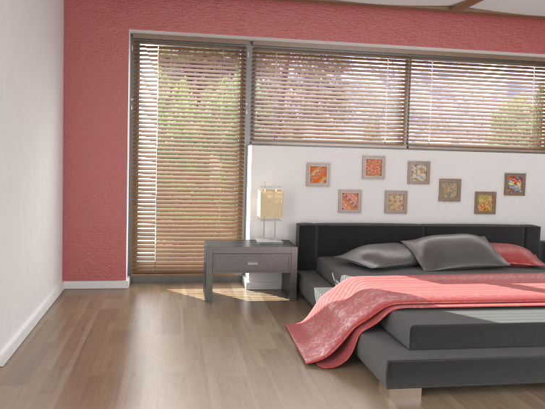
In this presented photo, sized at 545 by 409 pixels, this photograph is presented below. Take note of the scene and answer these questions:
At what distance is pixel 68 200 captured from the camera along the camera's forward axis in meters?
5.17

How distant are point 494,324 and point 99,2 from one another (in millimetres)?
3820

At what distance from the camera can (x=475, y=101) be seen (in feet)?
19.0

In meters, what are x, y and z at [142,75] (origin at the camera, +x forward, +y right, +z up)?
(5.36, -1.09, 1.08)

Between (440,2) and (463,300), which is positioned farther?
(440,2)

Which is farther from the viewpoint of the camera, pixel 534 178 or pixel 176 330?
pixel 534 178

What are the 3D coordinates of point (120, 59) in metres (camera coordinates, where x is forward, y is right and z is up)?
(5.14, -1.22, 1.17)

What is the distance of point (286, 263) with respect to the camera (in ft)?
16.2

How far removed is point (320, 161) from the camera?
5356 mm

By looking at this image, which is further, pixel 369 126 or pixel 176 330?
pixel 369 126

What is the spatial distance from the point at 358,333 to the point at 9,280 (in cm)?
192

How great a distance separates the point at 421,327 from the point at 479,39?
3.37 meters

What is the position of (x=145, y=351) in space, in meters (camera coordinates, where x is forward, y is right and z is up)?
(3.66, -0.72, -0.83)

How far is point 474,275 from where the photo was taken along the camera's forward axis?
431 centimetres

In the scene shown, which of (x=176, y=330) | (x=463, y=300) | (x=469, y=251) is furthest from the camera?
(x=469, y=251)

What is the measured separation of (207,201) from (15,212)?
210cm

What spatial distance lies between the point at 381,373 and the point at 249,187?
2617 millimetres

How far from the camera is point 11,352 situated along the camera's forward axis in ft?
11.5

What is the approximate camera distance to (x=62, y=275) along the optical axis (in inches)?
205

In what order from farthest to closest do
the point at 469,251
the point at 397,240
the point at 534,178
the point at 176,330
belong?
the point at 534,178 > the point at 397,240 > the point at 469,251 > the point at 176,330

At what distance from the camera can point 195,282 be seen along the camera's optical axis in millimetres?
5575

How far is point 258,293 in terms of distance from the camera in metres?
5.21

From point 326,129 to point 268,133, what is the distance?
511 mm
